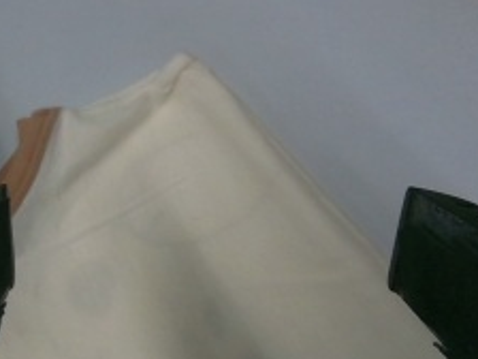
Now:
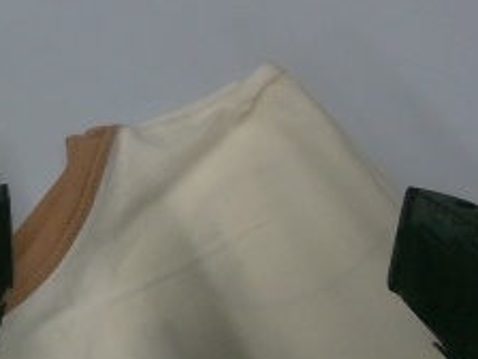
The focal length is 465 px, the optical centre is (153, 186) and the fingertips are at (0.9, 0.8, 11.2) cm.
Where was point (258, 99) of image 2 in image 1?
[176, 82]
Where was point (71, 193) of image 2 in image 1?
[20, 162]
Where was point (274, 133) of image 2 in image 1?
[189, 109]
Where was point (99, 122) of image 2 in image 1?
[41, 105]
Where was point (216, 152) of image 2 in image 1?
[142, 126]
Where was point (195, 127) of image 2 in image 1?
[125, 107]
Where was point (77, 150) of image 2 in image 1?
[25, 129]
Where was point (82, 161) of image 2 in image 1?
[28, 137]
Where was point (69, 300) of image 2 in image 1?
[20, 249]
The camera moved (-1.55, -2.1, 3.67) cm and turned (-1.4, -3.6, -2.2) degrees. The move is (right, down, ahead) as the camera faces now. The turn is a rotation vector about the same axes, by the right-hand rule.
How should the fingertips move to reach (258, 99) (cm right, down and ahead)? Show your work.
In image 1: (176, 82)
Lens distortion: small
With the camera's turn undone = (176, 82) rotated by (1.4, 3.6, 2.2) degrees = (210, 71)
Parallax in x = 210 - 258 = -48 px
Pixels from centre = 210 - 153 = 57 px
Depth = (focal length × move right - pixels from centre × move ahead) / parallax = (465 × (-1.55) - 57 × 3.67) / (-48) = (-720.75 - 209.19) / (-48) = -929.94 / (-48) = 19.4 cm
Right of the camera = (x - centre x) × depth / focal length = (258 - 153) × 19.4 / 465 = 4.4 cm
Down from the camera = (y - centre y) × depth / focal length = (99 - 186) × 19.4 / 465 = -3.6 cm
From the fingertips = (right, down, depth) - fingertips = (4.4, -3.6, 19.4) - (0.9, 0.8, 11.2) = (3.5, -4.4, 8.2) cm
Would the fingertips close on that exact spot? no
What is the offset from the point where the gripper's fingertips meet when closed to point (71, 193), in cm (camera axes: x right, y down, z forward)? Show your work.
In image 1: (20, 162)
Lens distortion: small
With the camera's turn undone = (20, 162) rotated by (1.4, 3.6, 2.2) degrees = (52, 147)
Parallax in y = 147 - 193 = -46 px
Pixels from centre = 147 - 186 = -39 px
Depth = (focal length × move down - pixels from centre × move ahead) / parallax = (465 × (-2.1) - (-39) × 3.67) / (-46) = (-976.5 - (-143.13)) / (-46) = -833.37 / (-46) = 18.1 cm
Right of the camera = (x - centre x) × depth / focal length = (71 - 153) × 18.1 / 465 = -3.2 cm
Down from the camera = (y - centre y) × depth / focal length = (193 - 186) × 18.1 / 465 = 0.3 cm
From the fingertips = (right, down, depth) - fingertips = (-3.2, 0.3, 18.1) - (0.9, 0.8, 11.2) = (-4.1, -0.5, 6.9) cm
Would the fingertips close on that exact spot? no
